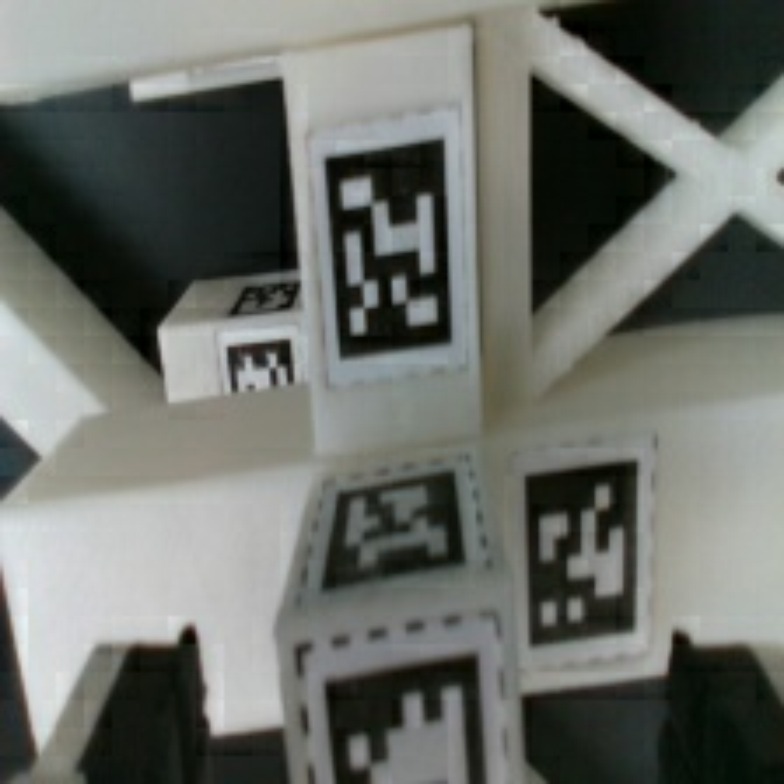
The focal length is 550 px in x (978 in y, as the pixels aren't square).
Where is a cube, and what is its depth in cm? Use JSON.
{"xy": [397, 628], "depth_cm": 7.0}
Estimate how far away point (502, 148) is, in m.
0.100
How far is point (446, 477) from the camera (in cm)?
9.3
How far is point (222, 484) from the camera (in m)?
0.102
